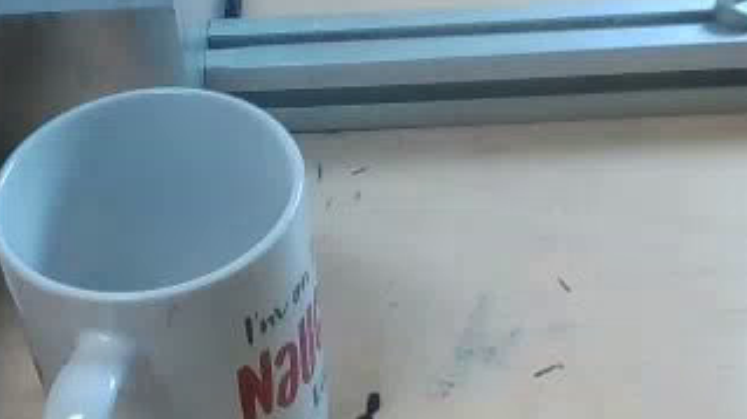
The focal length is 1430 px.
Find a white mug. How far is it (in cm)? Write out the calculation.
Pixel: (148, 214)
Endpoints: (33, 359), (316, 306)
Size in pixels = √((316 - 33)² + (359 - 306)²) = 288 px
Actual size ≈ 7.5 cm
Distance from the camera = focal length · actual size / size in pixels = 1430 · 7.5 / 288 = 37.2 cm
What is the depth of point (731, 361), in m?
0.42
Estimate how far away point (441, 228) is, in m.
0.47
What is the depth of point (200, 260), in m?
0.42
